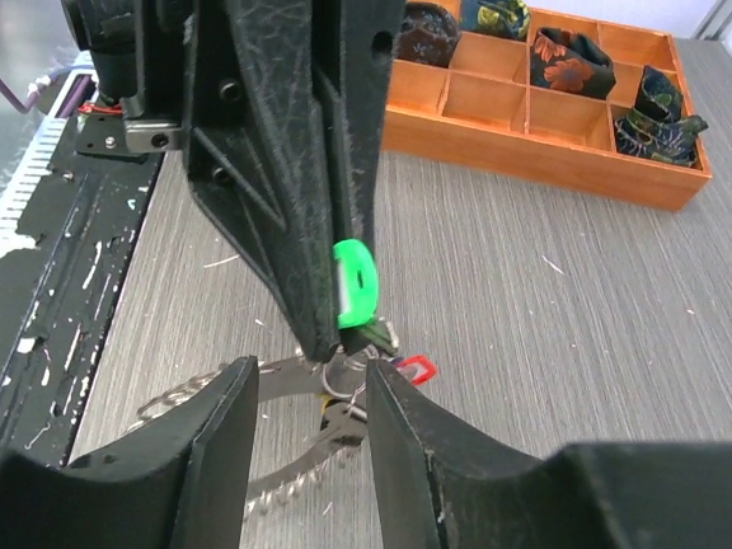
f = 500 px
Estimate the left/right move needed to align the gripper with the small green plastic-headed key seen at [353, 282]. Answer: right 0.011 meters
